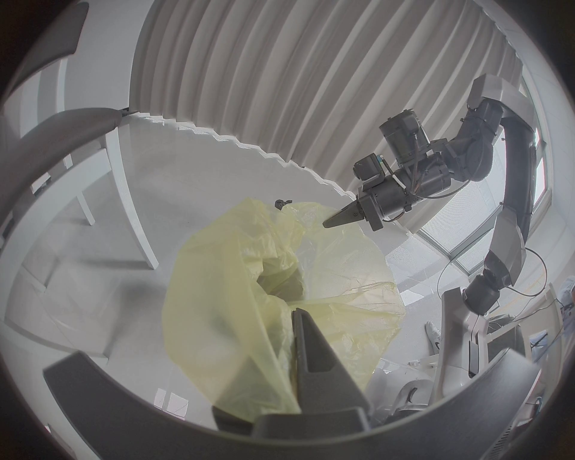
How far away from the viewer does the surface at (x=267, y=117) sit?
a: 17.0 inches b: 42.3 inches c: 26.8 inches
b
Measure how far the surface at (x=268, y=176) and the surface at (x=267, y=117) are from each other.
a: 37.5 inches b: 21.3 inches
b
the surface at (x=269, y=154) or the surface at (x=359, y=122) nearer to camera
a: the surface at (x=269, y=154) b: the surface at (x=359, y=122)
b
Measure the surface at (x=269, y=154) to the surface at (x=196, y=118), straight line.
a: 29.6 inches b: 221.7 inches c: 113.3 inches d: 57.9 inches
a
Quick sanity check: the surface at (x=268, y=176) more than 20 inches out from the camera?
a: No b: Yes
b
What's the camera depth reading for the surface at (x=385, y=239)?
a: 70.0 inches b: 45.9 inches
b
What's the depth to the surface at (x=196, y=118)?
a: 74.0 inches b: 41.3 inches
b
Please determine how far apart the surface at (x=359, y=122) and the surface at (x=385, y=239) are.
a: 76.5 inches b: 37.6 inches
b
